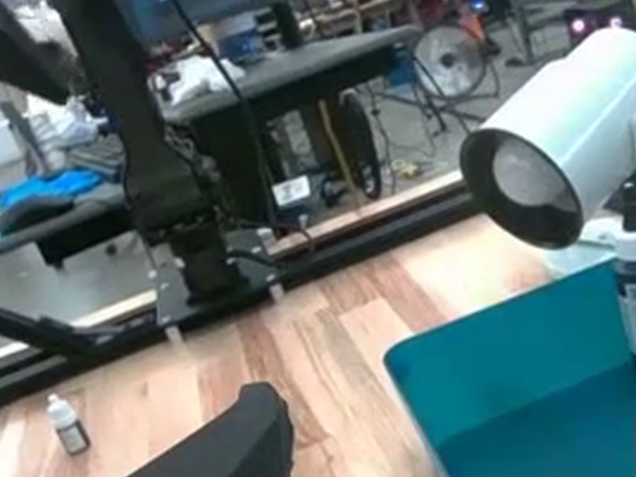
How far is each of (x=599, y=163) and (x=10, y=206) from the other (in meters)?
1.033

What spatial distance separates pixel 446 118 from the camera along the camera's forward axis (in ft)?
16.684

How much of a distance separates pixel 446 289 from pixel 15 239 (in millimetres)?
794

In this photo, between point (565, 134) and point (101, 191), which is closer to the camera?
point (565, 134)

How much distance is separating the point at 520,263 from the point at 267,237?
35.9cm

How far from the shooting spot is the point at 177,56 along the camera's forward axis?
4.927ft

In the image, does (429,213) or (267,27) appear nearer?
(429,213)

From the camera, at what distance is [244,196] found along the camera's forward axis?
1.333m

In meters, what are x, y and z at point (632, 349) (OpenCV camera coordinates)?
(0.185, 0.065, 0.435)

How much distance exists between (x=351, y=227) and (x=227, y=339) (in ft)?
0.667

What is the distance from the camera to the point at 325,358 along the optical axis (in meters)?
0.619

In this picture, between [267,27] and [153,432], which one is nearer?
[153,432]

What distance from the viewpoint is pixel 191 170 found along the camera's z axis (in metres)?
0.724

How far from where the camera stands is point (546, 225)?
0.568 m

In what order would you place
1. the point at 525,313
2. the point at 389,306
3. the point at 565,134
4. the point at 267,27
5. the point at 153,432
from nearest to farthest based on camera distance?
the point at 525,313 → the point at 565,134 → the point at 153,432 → the point at 389,306 → the point at 267,27

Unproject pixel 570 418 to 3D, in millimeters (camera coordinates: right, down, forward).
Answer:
(147, 105, 432)

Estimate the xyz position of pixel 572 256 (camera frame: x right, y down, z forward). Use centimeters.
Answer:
(20.7, 1.4, 60.7)

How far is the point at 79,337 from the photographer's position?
77.3cm

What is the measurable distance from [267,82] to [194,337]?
67.0 centimetres

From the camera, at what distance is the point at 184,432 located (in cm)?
58.4

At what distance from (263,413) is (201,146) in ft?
4.029

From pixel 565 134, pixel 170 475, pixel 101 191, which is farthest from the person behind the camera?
pixel 101 191

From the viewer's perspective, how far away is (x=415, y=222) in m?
0.807
